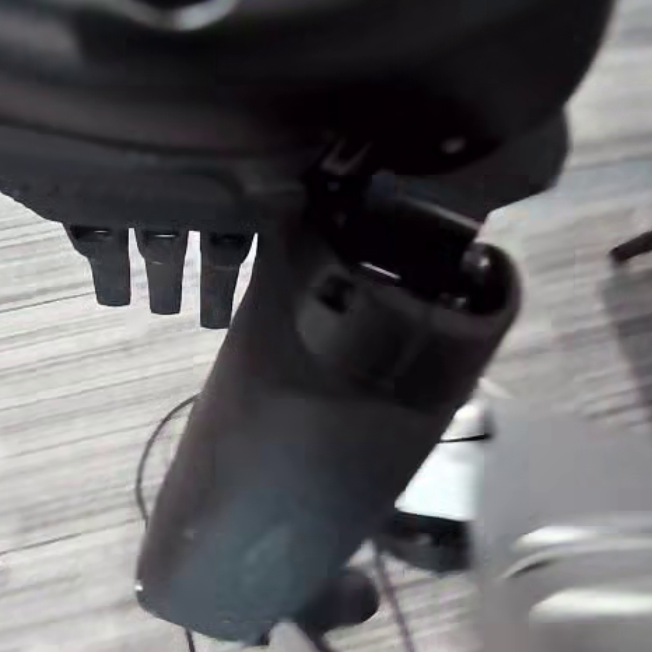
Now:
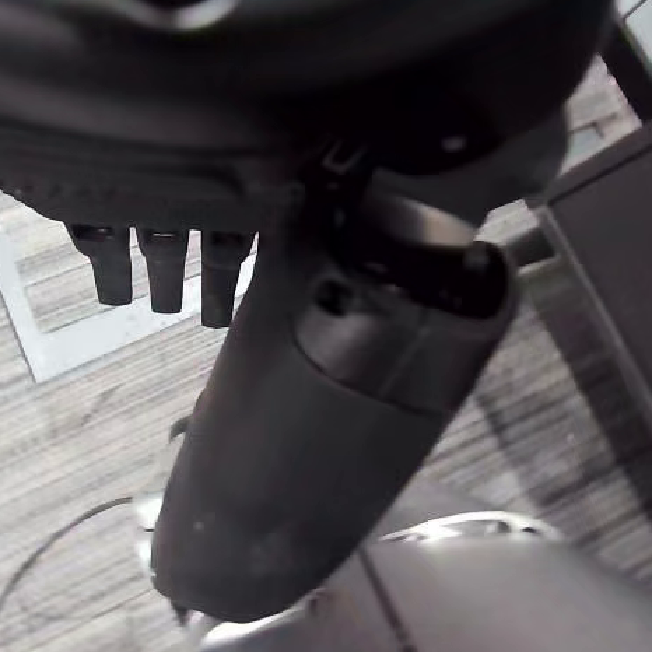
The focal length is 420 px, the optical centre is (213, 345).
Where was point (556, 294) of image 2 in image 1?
hidden
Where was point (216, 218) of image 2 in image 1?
on the gripper
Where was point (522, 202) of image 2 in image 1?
hidden
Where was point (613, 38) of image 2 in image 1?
on the gripper
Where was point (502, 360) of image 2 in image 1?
hidden
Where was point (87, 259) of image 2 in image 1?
moved
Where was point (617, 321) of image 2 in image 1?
hidden
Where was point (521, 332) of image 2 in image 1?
hidden
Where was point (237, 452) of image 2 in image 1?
on the gripper
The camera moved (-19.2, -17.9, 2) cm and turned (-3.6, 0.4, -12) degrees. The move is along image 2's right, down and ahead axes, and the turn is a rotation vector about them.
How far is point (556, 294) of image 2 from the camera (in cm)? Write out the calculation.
Same point in image 1: hidden, so can't triangulate
Depth by eye ≈ 62.6 cm
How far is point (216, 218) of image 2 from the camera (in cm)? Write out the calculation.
Same point in image 1: it moves with the camera, so can't triangulate
Depth by eye ≈ 7.1 cm
